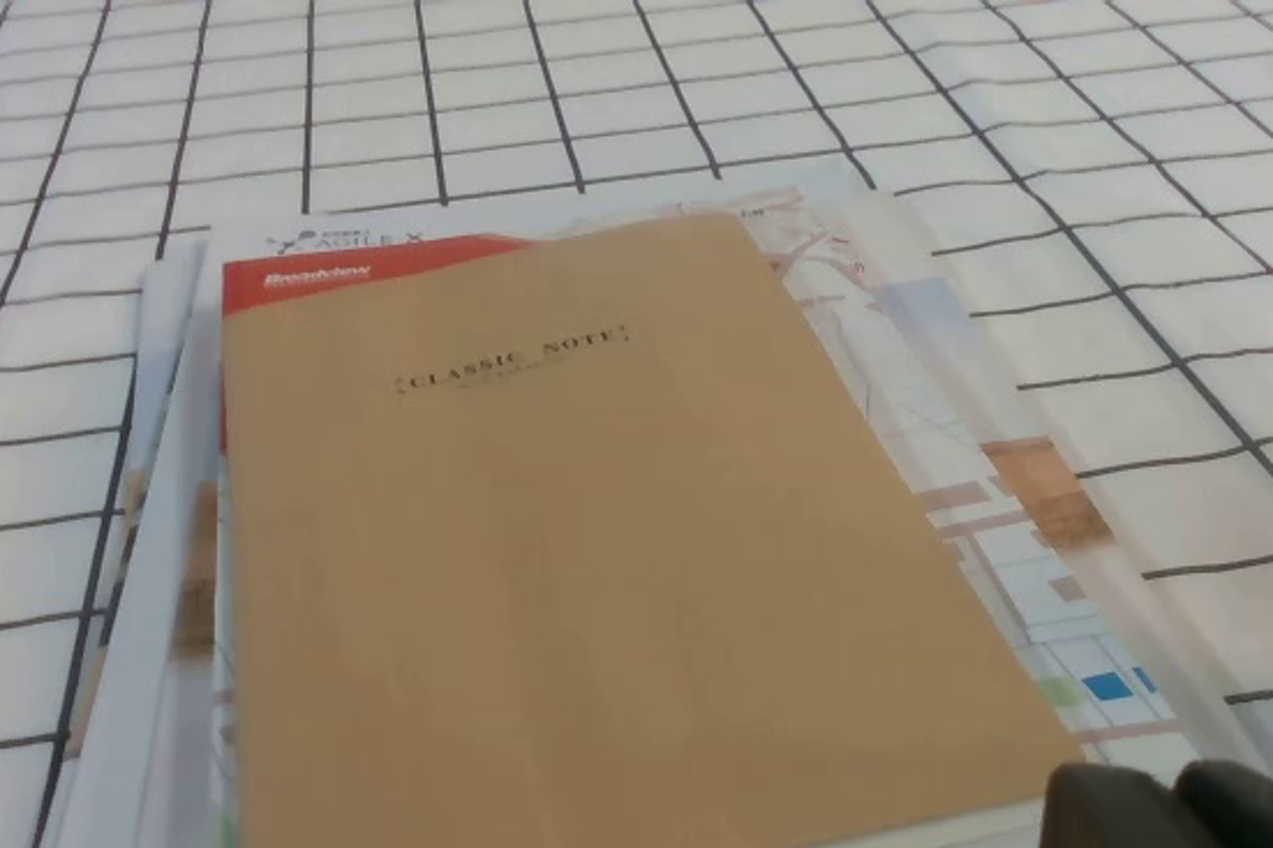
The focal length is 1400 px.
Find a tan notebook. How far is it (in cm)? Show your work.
Location: (581, 601)
Edges: (237, 623), (963, 580)
Span in pixels = sqrt((963 - 237)**2 + (623 - 580)**2) = 727 px
True span ~ 14.3 cm
Distance from the camera = focal length * true span / span in pixels = 1400 * 14.3 / 727 = 27.5 cm
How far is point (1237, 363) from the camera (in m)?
0.379
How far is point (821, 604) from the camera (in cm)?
26.7
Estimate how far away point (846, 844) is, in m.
0.226
